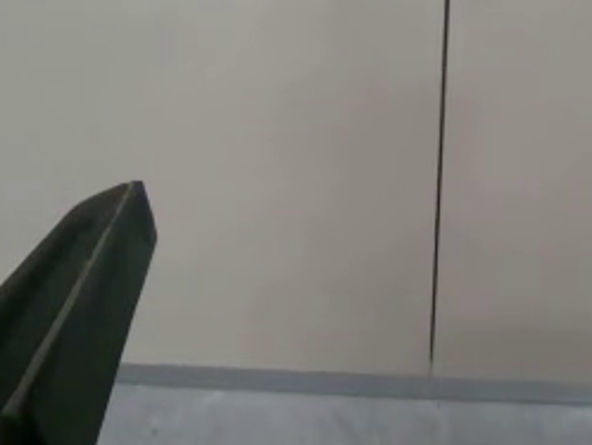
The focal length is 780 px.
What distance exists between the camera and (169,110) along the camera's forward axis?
574 millimetres

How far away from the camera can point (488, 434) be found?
0.80 meters

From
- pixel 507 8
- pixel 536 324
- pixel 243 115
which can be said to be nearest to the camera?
pixel 507 8

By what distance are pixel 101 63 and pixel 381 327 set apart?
0.33 m

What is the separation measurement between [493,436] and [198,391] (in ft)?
1.08

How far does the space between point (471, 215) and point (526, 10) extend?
0.575ft

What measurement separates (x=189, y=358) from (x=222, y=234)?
0.17 meters

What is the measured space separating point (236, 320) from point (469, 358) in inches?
8.64

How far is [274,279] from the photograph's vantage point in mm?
678

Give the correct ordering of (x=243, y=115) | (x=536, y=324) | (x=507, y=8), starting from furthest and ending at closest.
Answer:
(x=536, y=324)
(x=243, y=115)
(x=507, y=8)

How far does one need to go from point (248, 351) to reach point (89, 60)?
12.52 inches

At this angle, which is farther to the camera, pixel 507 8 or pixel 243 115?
pixel 243 115

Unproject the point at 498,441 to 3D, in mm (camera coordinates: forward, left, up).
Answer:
(796, -211, -232)

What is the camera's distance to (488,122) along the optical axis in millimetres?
538

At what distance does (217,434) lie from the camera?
0.85 metres

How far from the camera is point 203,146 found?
59.2cm

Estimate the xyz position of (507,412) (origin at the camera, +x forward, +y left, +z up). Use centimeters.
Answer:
(81.8, -22.7, -20.7)

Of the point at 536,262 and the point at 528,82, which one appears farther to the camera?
the point at 536,262

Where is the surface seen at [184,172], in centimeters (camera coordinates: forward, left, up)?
(61.1, 8.5, 3.7)

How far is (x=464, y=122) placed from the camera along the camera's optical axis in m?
0.54

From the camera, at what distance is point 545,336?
68.0 centimetres

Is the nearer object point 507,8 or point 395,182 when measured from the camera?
point 507,8

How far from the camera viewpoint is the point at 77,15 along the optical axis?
0.53 metres
